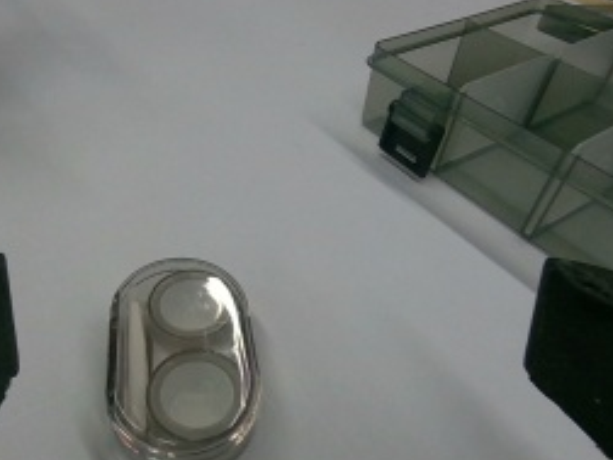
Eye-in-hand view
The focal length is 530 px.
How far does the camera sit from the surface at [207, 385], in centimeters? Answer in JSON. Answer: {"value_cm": 13.6}
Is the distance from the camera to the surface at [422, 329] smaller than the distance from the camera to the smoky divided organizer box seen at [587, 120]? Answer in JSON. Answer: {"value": true}
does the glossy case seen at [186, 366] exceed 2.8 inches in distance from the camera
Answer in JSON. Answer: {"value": true}
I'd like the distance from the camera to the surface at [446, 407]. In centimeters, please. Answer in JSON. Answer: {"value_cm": 16.3}
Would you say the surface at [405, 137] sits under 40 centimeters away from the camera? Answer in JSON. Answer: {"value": true}
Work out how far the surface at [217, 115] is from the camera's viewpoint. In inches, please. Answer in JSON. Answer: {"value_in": 10.5}
